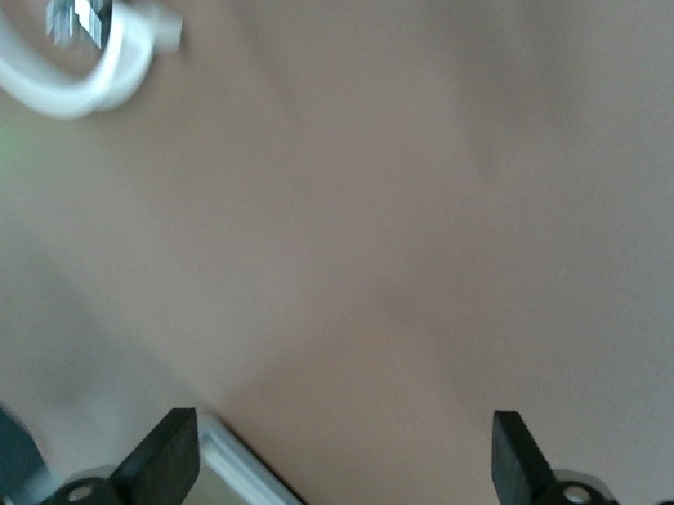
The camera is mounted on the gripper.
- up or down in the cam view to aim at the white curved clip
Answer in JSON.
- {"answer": "up"}
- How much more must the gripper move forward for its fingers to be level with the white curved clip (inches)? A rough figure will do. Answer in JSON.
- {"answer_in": 4}
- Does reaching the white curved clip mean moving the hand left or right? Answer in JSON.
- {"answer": "left"}
